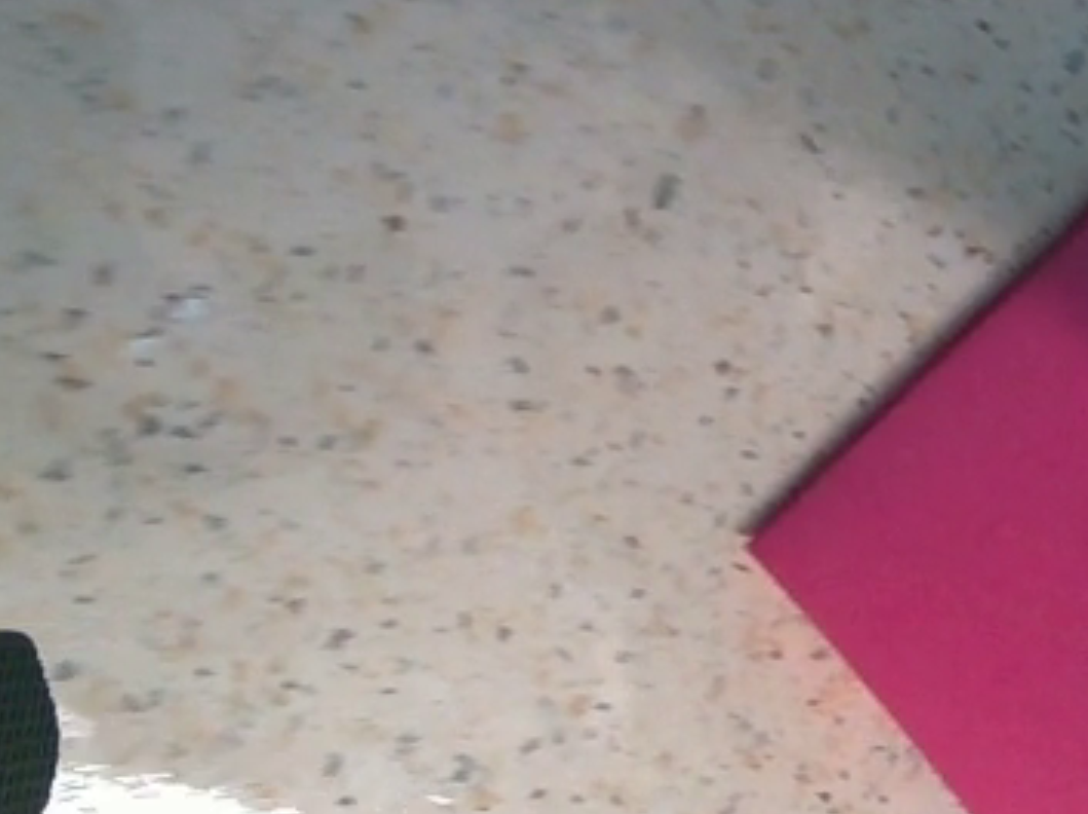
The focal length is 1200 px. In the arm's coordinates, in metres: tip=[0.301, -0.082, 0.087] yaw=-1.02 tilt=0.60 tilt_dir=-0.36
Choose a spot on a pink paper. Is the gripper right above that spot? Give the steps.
Pink paper: at (1086, 504)
Where the gripper would land: (347, 448)
Offset right in the image ≈ 0.135 m
Offset up in the image ≈ -0.027 m
Image right, in the arm's axes = (cos(yaw), sin(yaw)) = (cos(-1.02), sin(-1.02)) = (0.523, -0.852)
Image up, in the arm's axes = (-sin(yaw), cos(yaw)) = (0.852, 0.523)
Move = offset right * image right + offset up * image up = 0.135 * (0.523, -0.852) + (-0.027) * (0.852, 0.523) = (0.048, -0.129) m
New position = tip + move = (0.301, -0.082) + (0.048, -0.129) = (0.349, -0.211) m
Length of the move = sqrt(0.048^2 + (-0.129)^2) = 0.138 m
Lined up (within 0.02 m)? 0.138 >= 0.02, so no
